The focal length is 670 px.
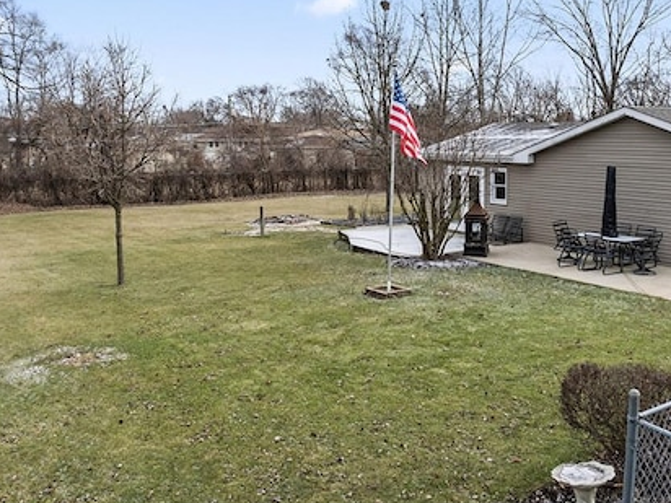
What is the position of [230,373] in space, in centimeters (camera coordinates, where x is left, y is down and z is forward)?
(123, 143, 818)

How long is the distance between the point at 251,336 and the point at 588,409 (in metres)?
5.71

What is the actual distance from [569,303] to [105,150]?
29.3ft

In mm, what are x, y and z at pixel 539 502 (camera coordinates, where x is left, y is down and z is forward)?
(-1510, 1839, 5031)

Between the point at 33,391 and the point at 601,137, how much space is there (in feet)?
42.5

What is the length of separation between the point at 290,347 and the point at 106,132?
6.33m

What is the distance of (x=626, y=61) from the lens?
31009 mm

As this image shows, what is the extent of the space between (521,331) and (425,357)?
1783 mm

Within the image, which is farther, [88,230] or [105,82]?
[88,230]

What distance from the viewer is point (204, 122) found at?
49885 millimetres

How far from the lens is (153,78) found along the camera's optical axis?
1650 centimetres

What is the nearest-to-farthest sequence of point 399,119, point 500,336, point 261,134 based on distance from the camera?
point 500,336 < point 399,119 < point 261,134

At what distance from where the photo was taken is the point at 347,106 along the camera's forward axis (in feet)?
89.4

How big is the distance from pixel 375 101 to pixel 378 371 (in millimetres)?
19972

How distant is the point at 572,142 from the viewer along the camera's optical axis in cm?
1630

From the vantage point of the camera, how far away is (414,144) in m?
11.8

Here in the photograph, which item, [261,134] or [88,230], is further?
[261,134]

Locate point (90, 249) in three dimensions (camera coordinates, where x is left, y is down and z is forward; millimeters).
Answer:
(6671, -77, 18878)

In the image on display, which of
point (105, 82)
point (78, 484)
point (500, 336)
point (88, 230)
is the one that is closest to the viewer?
point (78, 484)

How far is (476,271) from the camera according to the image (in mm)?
14295

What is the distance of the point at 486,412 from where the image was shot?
22.0 feet

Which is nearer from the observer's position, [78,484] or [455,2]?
[78,484]

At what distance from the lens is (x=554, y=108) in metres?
37.5
